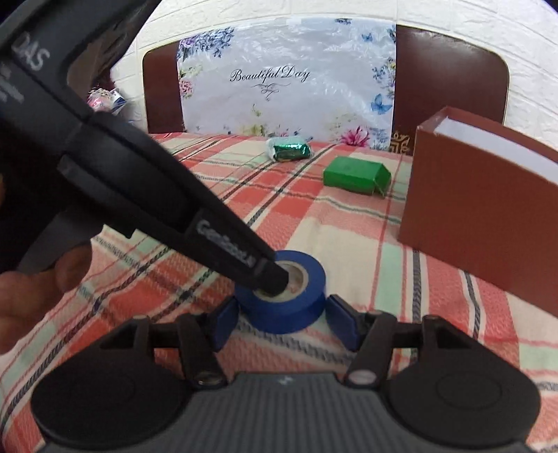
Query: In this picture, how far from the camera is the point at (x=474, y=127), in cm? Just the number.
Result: 24
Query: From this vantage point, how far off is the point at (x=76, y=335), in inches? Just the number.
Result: 5
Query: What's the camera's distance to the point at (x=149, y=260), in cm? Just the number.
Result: 19
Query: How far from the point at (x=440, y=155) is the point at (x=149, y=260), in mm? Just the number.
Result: 235
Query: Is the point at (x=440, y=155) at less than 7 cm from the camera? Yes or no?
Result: No
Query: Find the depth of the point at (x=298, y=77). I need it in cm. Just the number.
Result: 40
